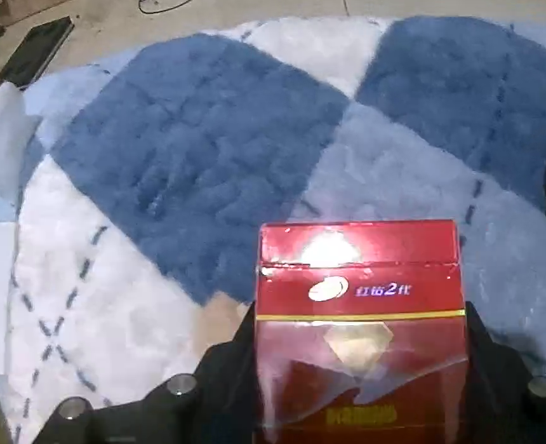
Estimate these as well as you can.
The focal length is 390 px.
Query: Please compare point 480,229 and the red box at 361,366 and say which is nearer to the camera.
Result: The red box at 361,366
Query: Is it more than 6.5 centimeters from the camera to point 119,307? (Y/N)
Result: Y
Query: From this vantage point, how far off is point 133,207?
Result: 14.1 centimeters
